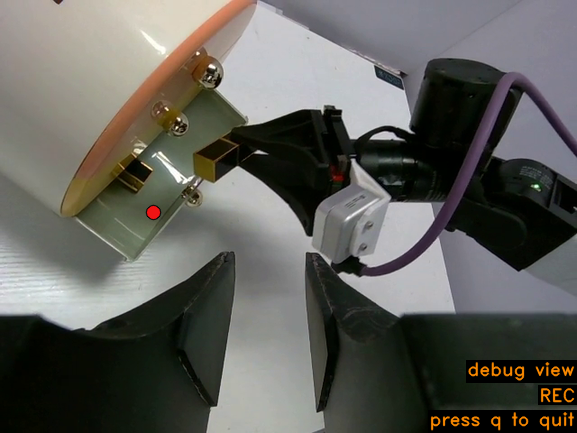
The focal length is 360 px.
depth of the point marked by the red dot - 0.339m
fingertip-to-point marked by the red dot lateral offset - 0.118m left
